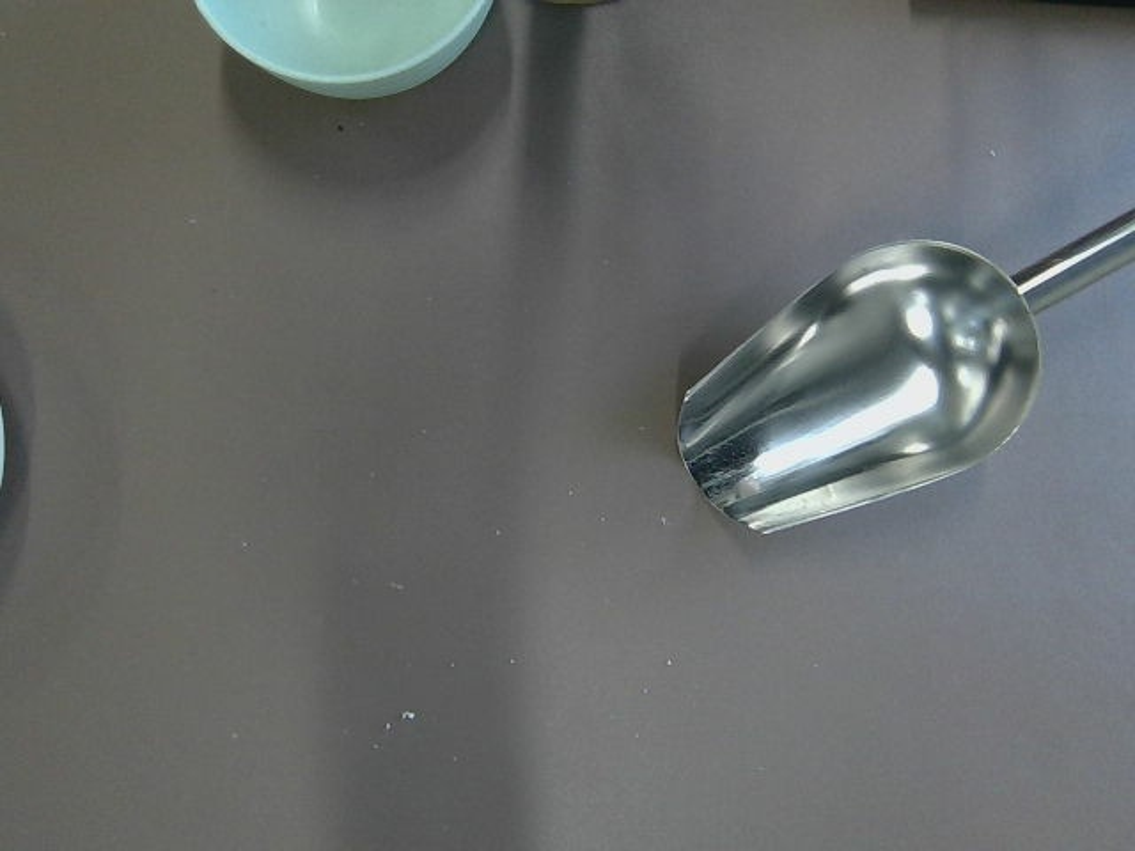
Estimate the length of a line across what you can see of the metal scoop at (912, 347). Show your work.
True span ≈ 9.7 cm
Endpoints: (879, 248), (954, 472)
Span in pixels = √((954 - 879)² + (472 - 248)²) = 236 px
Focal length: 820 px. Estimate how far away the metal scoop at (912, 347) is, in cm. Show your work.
Distance from the camera = focal length × true span / span in pixels = 820 × 9.7 / 236 = 33.7 cm
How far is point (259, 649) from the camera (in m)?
0.369
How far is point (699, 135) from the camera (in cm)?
37.7
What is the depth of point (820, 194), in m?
0.375
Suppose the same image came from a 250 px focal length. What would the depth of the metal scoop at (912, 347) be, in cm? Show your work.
Distance from the camera = focal length × true span / span in pixels = 250 × 9.7 / 236 = 10.3 cm
